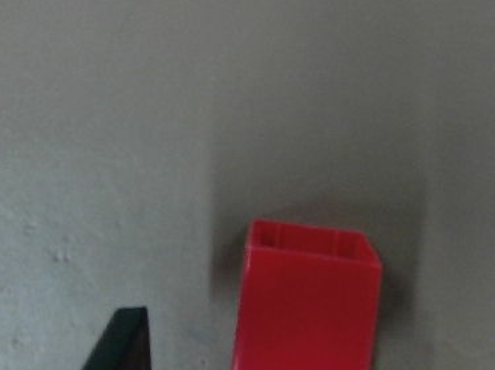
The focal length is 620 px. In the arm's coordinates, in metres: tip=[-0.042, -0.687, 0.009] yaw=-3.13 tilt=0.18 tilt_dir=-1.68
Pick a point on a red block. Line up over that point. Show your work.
Red block: pixel (307, 330)
Where the gripper would land: (333, 318)
Error right in the picture: about -0.008 m
Error up in the picture: about 0.003 m
Picture right, in the arm's axes = (cos(yaw), sin(yaw)) = (cos(-3.13), sin(-3.13)) = (-1.000, -0.012)
Picture up, in the arm's axes = (-sin(yaw), cos(yaw)) = (0.012, -1.000)
Move = error right * picture right + error up * picture up = -0.008 * (-1.000, -0.012) + 0.003 * (0.012, -1.000) = (0.008, -0.003) m
Target = tip + move = (-0.042, -0.687) + (0.008, -0.003) = (-0.034, -0.690) m
Length of the move = sqrt(0.008^2 + (-0.003)^2) = 0.009 m
Lined up before moving (within 0.02 m)? 0.009 < 0.02, so yes
